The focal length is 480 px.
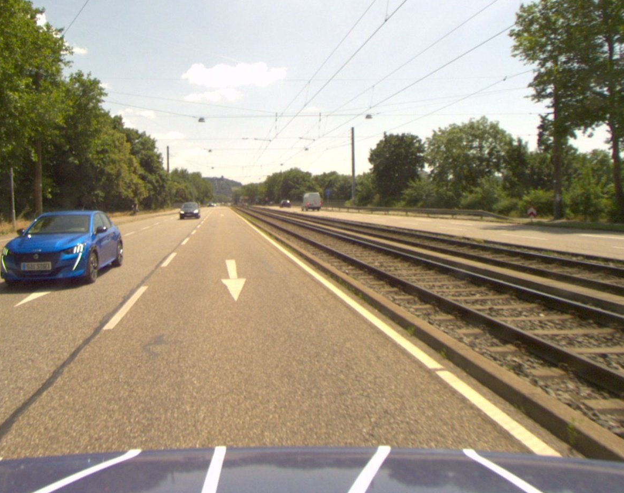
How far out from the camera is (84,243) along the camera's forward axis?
896 centimetres

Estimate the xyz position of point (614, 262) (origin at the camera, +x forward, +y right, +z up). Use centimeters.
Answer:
(1302, 685, -30)

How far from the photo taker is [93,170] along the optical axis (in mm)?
37186

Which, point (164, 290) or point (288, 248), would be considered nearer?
point (164, 290)

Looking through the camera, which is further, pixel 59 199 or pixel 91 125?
pixel 59 199

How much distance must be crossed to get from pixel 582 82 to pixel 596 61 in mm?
1951

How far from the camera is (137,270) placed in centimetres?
1160

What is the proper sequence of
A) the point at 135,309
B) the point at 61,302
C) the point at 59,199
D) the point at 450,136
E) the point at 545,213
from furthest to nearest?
the point at 450,136 > the point at 545,213 > the point at 59,199 > the point at 61,302 > the point at 135,309

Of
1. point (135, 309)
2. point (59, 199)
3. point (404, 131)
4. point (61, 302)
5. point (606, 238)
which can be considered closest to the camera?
point (135, 309)

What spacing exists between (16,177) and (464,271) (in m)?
28.3

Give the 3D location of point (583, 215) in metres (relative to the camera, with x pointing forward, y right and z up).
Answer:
(36.22, 17.42, 2.29)

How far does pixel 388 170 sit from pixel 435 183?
9.90m

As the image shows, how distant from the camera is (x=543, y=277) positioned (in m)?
10.3

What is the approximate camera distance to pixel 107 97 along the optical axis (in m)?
33.3

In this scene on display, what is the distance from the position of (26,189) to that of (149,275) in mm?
24872

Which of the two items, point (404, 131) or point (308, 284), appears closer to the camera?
point (308, 284)

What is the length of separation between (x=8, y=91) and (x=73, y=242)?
16594mm

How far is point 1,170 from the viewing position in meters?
23.0

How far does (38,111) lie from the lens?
2324 centimetres

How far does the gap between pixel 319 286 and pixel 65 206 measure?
35.6m

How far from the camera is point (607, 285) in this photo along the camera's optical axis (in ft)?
33.9

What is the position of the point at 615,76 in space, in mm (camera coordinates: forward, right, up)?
(28600, 15632, 9183)

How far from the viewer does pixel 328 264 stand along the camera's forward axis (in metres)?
12.5
